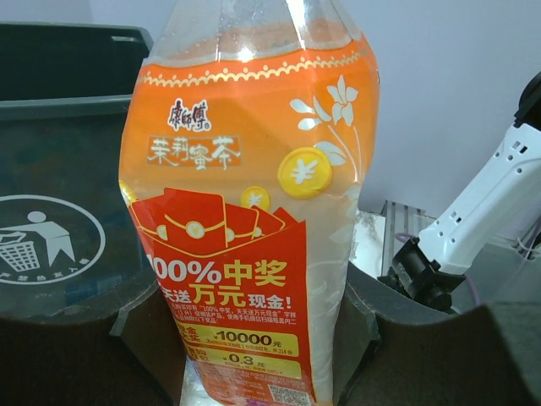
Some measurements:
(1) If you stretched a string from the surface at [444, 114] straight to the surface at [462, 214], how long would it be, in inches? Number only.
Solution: 12
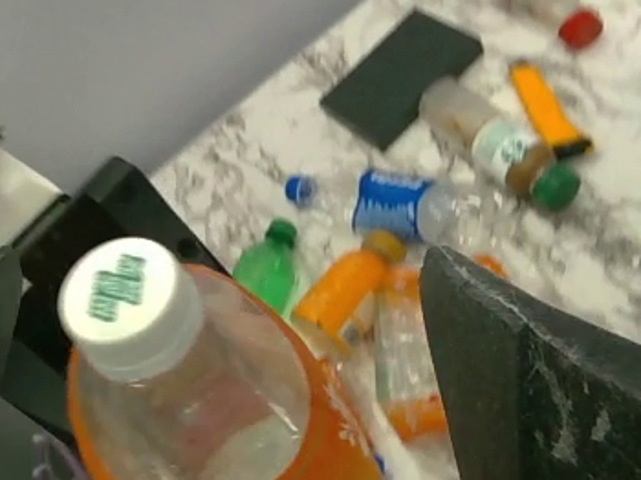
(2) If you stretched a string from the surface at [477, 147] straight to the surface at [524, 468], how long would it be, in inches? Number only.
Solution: 24
